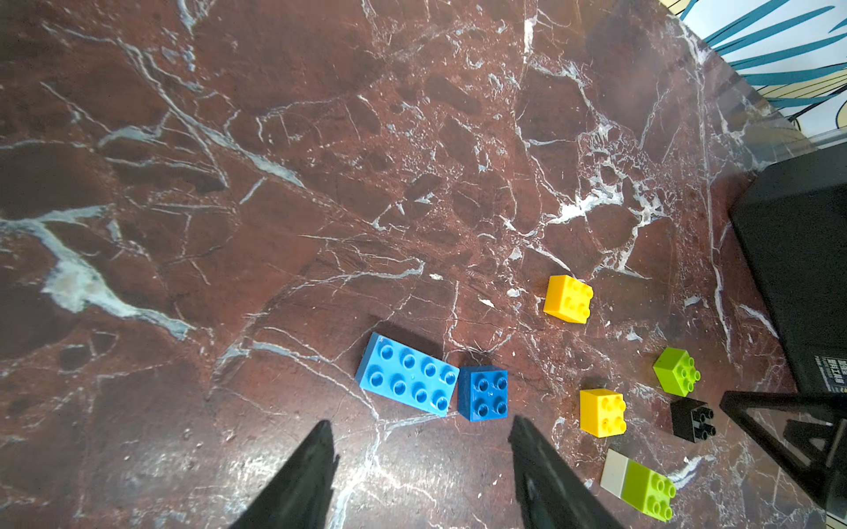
how much left or right till im lined up with the lime-green brick at (675, 370)
[meters] Roughly is fine. Leave out the unit. Use signs: + is right. 0.26
In the approach direction, what's the distance between the fingertips and the yellow brick at (601, 403) in meters? Roughly is fine. Leave out the unit. 0.12
Tell me whether the jaws would still fall short of the lime-green brick at (675, 370) once pushed 0.35 metres along their axis. Reply YES or NO. NO
How much left-right adjustment before the fingers are lined up with the yellow brick at (601, 403) in meters? Roughly is fine. Leave out the unit. Use signs: + is right. 0.16
